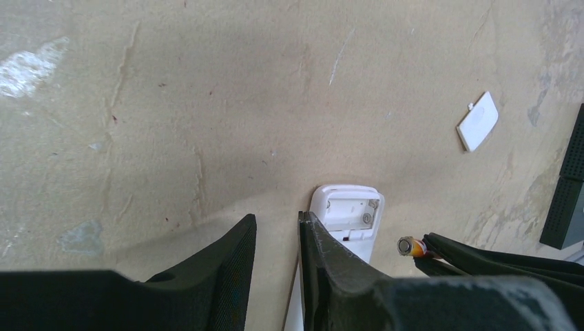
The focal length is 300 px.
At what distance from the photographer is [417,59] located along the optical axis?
0.209 meters

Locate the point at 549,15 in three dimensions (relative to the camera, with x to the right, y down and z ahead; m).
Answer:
(0.250, -0.151, 0.290)

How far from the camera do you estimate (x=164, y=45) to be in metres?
0.127

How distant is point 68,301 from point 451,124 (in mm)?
272

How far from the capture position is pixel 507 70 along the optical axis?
0.901 feet

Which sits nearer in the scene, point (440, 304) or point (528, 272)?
point (440, 304)

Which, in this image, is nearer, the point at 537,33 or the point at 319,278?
the point at 319,278

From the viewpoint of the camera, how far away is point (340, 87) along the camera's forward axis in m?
0.181

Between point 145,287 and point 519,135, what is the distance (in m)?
0.387

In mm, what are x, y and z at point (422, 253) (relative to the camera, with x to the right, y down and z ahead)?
(74, 50, 173)

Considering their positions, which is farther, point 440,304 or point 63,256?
point 63,256

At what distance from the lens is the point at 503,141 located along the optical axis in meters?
0.303

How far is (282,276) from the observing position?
0.631 feet

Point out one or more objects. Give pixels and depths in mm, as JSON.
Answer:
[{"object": "black block", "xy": [566, 186], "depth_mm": 406}]

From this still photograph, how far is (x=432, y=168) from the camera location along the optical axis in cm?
25.0

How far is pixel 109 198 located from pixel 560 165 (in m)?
0.523

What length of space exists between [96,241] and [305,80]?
0.428 feet

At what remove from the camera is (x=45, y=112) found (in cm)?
11.2
